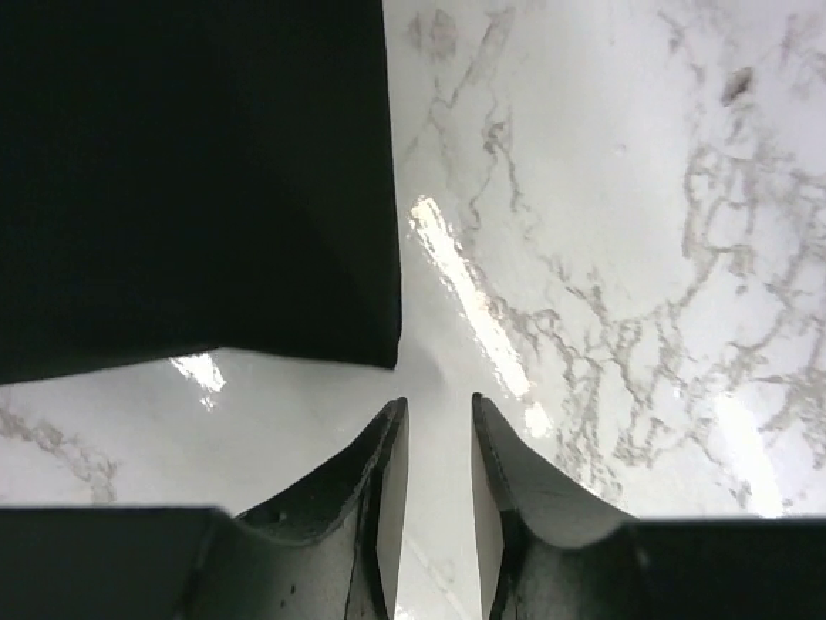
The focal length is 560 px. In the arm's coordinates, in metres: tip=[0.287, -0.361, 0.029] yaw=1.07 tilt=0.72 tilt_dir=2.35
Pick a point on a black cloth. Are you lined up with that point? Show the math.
Black cloth: pixel (186, 177)
Going straight down, the gripper lands at: (422, 394)
Gap right in the picture ~ -0.060 m
Gap up in the picture ~ 0.062 m
Picture right, in the arm's axes = (cos(yaw), sin(yaw)) = (cos(1.07), sin(1.07)) = (0.480, 0.877)
Picture up, in the arm's axes = (-sin(yaw), cos(yaw)) = (-0.877, 0.480)
Move = gap right * picture right + gap up * picture up = -0.060 * (0.480, 0.877) + 0.062 * (-0.877, 0.480) = (-0.083, -0.023) m
Goal = tip + move = (0.287, -0.361) + (-0.083, -0.023) = (0.204, -0.384) m
Length of the move = sqrt((-0.083)**2 + (-0.023)**2) = 0.086 m
Lined up (within 0.02 m)? 0.086 >= 0.02, so no
